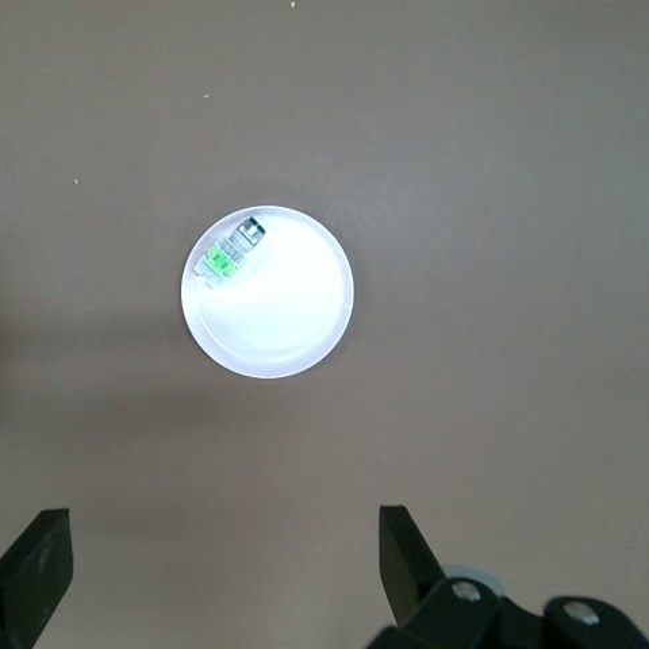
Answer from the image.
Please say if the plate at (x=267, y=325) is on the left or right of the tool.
right
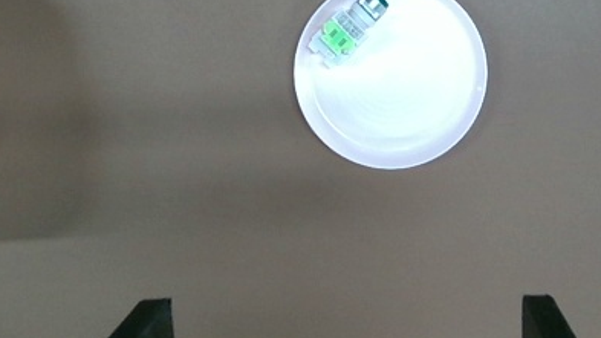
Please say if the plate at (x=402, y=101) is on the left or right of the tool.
right
